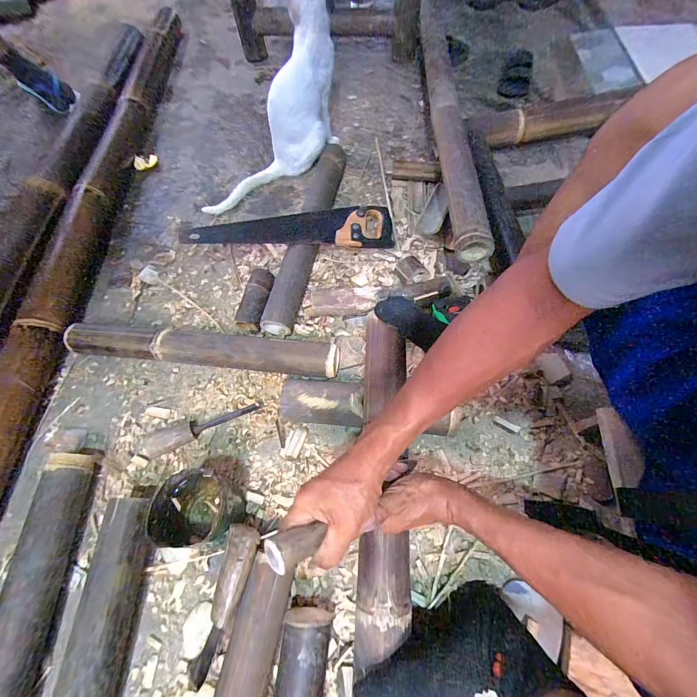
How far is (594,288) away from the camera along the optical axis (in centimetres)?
24.3

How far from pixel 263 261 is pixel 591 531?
0.775m

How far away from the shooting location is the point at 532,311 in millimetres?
298

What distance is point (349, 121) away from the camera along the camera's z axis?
95.5 cm

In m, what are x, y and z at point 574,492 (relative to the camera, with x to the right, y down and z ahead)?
(0.362, 0.231, 0.525)

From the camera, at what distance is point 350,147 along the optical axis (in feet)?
3.011

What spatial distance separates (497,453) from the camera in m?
0.568

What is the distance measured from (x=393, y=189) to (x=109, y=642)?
3.172 ft

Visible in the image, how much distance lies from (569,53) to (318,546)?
139.3cm

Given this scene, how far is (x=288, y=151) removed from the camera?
0.844 m

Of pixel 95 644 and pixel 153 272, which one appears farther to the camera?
pixel 153 272

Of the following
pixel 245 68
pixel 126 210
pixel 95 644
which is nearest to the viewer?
pixel 95 644

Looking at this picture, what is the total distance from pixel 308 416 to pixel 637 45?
1.460 metres

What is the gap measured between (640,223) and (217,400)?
628mm

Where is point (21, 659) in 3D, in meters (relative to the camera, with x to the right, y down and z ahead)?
(-0.434, 0.414, 0.436)

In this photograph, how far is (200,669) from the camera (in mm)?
425

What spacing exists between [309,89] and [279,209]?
0.275 m

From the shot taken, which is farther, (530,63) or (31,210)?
(530,63)

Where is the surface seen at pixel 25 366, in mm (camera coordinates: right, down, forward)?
(-597, 33, 607)

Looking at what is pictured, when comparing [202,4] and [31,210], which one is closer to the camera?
[31,210]

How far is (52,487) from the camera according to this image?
0.504 meters

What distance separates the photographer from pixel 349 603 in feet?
1.575

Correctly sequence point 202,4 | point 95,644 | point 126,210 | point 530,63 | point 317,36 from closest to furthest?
1. point 95,644
2. point 317,36
3. point 126,210
4. point 530,63
5. point 202,4
